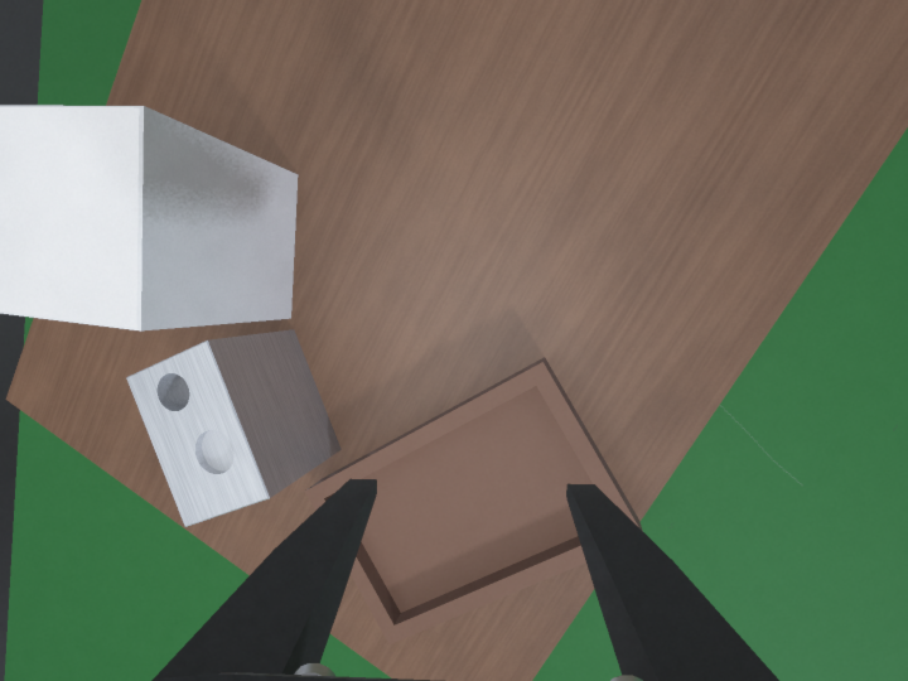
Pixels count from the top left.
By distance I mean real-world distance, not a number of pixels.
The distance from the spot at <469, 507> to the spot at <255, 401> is 10 centimeters.
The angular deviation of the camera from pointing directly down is 14 deg.
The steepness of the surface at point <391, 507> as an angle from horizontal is 0 deg.
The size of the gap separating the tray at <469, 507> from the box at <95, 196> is 7 centimeters.
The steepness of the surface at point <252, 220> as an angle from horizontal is 90 deg.
